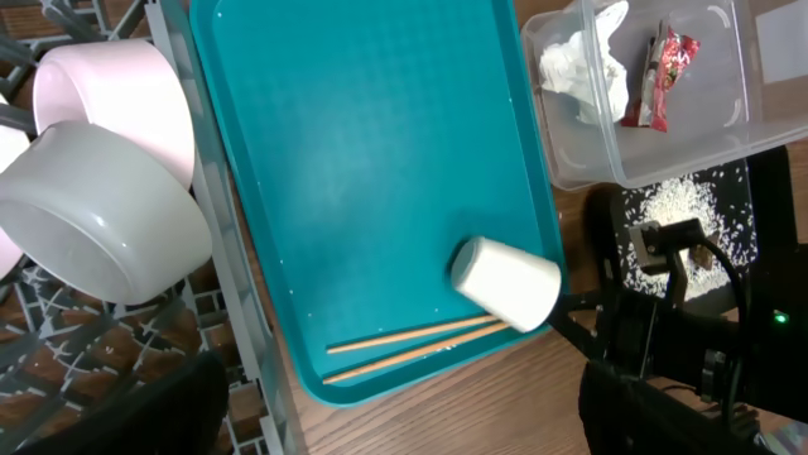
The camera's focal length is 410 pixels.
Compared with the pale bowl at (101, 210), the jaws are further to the right in the image.
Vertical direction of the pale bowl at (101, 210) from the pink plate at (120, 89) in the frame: down
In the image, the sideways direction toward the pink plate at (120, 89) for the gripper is left.
